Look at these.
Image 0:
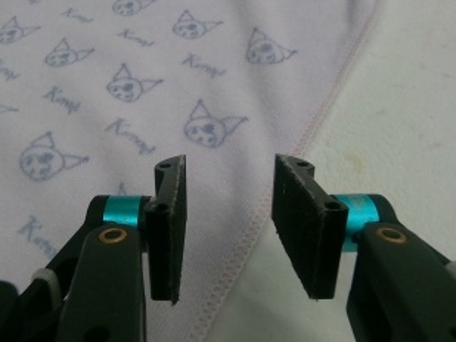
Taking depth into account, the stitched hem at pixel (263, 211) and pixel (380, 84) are nine centimetres apart.
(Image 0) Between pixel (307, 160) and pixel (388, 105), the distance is five centimetres.
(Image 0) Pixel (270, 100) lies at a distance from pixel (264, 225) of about seven centimetres.
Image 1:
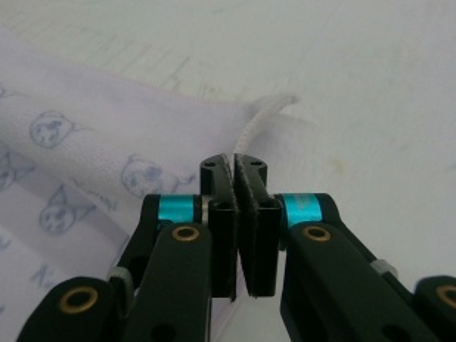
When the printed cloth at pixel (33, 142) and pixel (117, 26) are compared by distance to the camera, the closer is the printed cloth at pixel (33, 142).
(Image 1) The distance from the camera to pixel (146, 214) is eight centimetres.
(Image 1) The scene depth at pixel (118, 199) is fifteen centimetres.
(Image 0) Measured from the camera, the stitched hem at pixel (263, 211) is thirteen centimetres away.
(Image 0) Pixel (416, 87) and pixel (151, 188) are fourteen centimetres apart.
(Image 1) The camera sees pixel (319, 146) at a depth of eighteen centimetres.
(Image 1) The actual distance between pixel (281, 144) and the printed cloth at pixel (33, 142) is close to thirteen centimetres.
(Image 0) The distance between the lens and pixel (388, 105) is sixteen centimetres.
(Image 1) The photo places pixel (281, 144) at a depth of eighteen centimetres.
